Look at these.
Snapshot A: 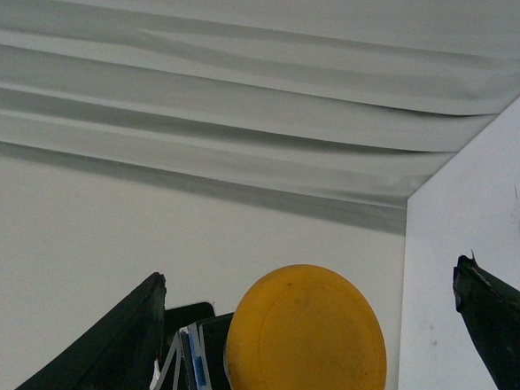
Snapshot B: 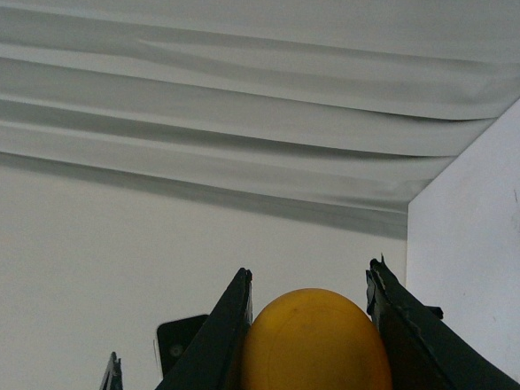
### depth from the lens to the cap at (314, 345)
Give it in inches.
~3.1 inches.

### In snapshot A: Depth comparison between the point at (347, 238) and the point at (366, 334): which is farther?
The point at (347, 238).

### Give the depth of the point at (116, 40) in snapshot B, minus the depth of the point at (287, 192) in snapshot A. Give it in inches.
-16.9 inches.

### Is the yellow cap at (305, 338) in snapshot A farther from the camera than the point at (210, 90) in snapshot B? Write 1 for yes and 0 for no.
0

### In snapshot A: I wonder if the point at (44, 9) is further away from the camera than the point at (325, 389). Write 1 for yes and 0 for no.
1

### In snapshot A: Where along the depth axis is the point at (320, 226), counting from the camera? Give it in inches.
~33.9 inches.

